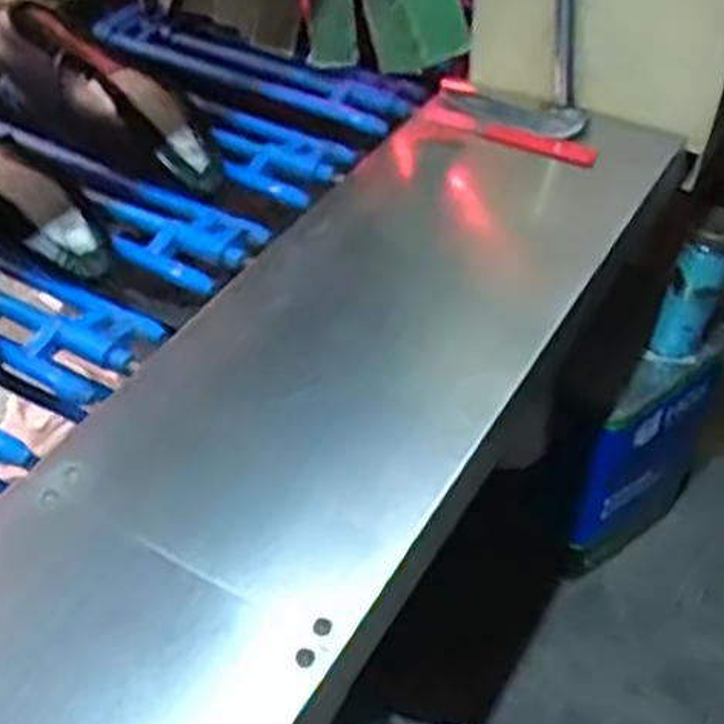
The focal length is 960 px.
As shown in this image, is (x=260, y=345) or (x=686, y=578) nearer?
(x=260, y=345)

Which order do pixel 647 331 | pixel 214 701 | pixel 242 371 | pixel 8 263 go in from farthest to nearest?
pixel 647 331 → pixel 8 263 → pixel 242 371 → pixel 214 701

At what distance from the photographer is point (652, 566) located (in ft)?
4.80

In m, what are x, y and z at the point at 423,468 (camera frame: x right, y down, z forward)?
(0.048, 0.082, 0.743)

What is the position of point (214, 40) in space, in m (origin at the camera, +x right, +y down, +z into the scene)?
(-0.184, -0.401, 1.181)

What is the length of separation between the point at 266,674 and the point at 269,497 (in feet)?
0.50

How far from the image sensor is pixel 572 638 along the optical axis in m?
1.41

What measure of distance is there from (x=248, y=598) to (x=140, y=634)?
0.06 metres

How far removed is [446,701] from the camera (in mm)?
1340

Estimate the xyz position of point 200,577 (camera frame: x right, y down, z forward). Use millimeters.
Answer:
(-93, 123, 549)

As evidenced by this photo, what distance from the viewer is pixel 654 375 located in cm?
131.5

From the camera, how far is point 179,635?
0.53 meters

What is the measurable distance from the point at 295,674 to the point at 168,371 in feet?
0.77

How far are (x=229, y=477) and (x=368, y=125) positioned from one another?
56.4cm

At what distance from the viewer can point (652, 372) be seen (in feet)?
4.31

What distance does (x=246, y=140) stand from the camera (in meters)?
1.00

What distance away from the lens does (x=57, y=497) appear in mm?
592

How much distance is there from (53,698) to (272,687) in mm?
115

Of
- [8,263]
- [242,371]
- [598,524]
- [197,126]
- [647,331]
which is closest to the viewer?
[242,371]

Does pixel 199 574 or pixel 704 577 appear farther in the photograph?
pixel 704 577

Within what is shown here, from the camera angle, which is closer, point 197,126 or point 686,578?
point 197,126

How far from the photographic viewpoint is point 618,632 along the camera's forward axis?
141.9 centimetres

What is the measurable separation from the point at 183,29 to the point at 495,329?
58.6cm
